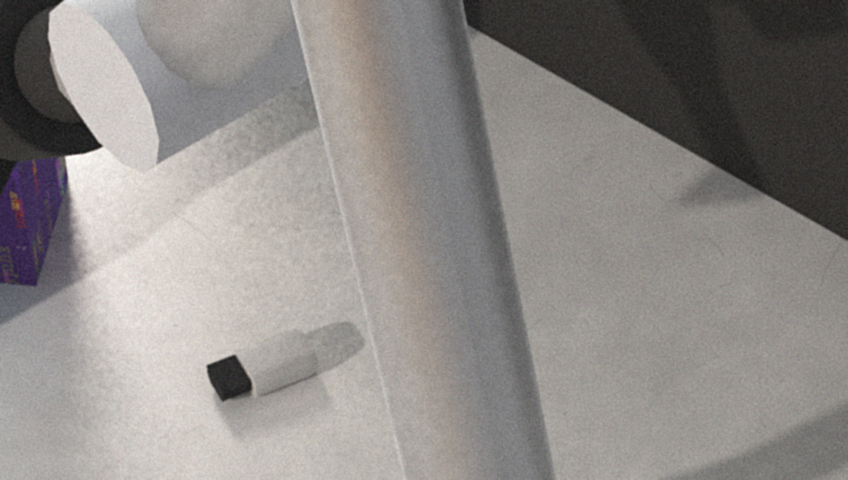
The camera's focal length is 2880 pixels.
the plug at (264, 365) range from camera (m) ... 1.59
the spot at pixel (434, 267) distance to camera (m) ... 1.03
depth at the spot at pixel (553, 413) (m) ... 1.59
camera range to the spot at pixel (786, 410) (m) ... 1.59
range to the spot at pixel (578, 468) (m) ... 1.56
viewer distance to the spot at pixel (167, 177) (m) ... 1.72
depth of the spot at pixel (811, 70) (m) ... 1.61
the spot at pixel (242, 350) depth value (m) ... 1.60
